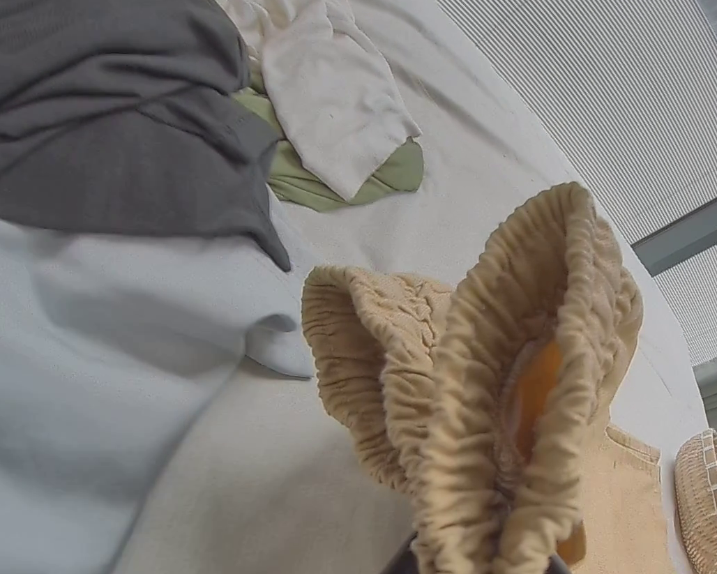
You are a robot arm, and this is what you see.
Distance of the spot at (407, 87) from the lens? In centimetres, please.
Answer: About 38.9 centimetres
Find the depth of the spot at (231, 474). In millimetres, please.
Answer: About 131 millimetres
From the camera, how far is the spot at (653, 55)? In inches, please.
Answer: About 29.7 inches
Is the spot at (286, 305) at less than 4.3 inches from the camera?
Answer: No
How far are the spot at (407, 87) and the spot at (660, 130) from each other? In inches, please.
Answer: About 42.4 inches
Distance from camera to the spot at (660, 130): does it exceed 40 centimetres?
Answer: Yes
